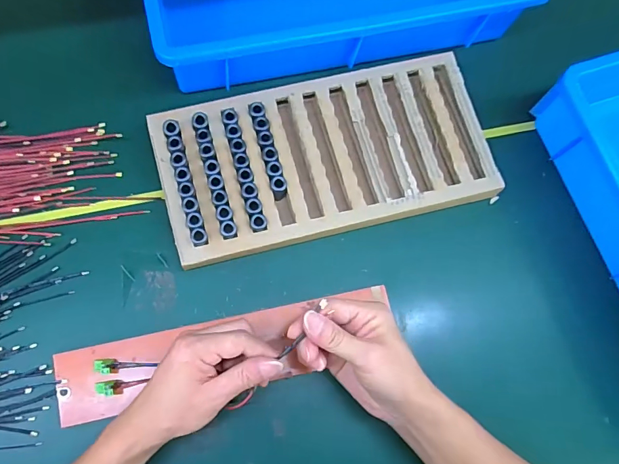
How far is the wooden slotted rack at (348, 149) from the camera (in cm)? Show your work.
Endpoints: (162, 192), (478, 120)
True size ≈ 36.1 cm
Size in pixels = √((478 − 162)² + (192 − 120)²) = 324 px
Focal length ≈ 410 px
Distance = focal length × true size ÷ size in pixels = 410 × 36.1 ÷ 324 = 45.7 cm
